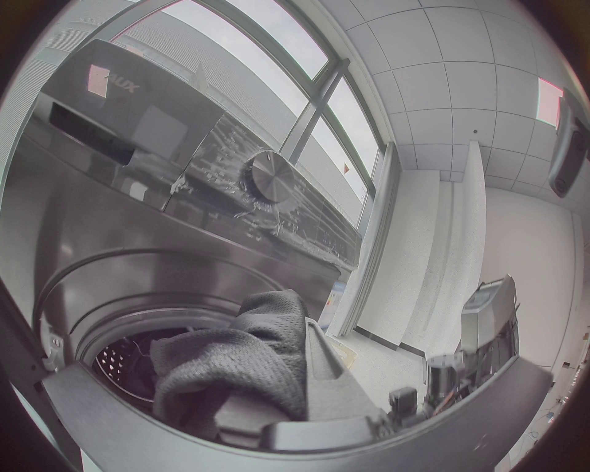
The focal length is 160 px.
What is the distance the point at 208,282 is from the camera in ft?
0.525

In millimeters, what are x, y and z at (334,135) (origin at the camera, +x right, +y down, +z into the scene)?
(383, -971, 1363)

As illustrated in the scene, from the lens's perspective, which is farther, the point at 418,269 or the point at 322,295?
the point at 418,269

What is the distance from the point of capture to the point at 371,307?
2.045 meters

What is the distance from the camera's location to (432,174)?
202.6 cm

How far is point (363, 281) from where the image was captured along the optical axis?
1.820m

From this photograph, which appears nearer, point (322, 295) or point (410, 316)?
point (322, 295)

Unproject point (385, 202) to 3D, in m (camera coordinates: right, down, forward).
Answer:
(1.227, -0.450, 1.958)

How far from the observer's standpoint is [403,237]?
2.070m

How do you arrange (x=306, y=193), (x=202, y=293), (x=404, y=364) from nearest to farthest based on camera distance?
(x=202, y=293), (x=306, y=193), (x=404, y=364)

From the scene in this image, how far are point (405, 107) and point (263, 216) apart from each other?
2409 mm

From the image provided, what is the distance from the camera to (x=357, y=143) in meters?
1.671

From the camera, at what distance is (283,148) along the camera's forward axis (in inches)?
41.45

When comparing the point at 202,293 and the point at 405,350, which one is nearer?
the point at 202,293

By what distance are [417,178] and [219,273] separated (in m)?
3.102

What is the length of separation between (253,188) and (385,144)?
2831mm

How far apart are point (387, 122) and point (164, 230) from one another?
8.622 ft

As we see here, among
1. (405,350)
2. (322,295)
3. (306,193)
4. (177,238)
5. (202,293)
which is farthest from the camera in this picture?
(405,350)

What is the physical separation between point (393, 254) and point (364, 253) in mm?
660

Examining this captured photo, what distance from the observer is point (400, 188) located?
7.554 feet

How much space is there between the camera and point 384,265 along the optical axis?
2118 mm

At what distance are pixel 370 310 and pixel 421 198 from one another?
1.895 metres

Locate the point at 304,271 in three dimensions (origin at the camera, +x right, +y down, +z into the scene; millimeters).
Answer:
(16, 57, 251)
